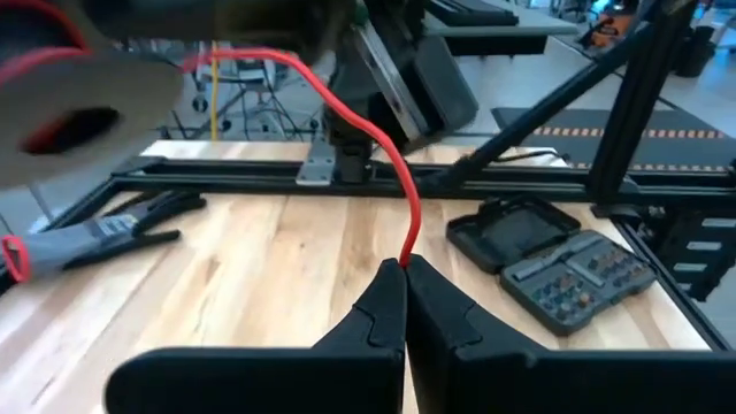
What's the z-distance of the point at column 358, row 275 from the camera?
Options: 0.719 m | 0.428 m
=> 0.428 m
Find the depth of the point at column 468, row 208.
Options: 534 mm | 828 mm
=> 534 mm
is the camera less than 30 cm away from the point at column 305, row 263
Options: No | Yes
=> No
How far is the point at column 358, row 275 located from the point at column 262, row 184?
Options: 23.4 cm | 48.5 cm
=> 23.4 cm
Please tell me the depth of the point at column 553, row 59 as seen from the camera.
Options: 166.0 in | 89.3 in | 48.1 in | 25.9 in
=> 166.0 in
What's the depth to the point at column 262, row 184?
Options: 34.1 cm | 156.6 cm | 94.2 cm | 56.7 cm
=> 56.7 cm
